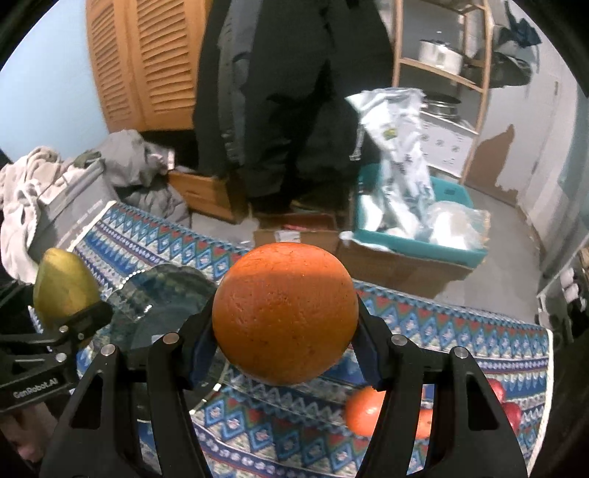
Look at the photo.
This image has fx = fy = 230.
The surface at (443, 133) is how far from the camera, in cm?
Around 48.5 cm
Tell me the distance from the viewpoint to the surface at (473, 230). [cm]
Around 39.8 cm
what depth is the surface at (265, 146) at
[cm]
Around 48.6 cm
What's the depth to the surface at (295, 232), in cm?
Around 71.0 cm
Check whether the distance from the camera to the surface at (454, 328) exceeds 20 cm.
Yes
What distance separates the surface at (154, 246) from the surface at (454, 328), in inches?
Around 21.8 in
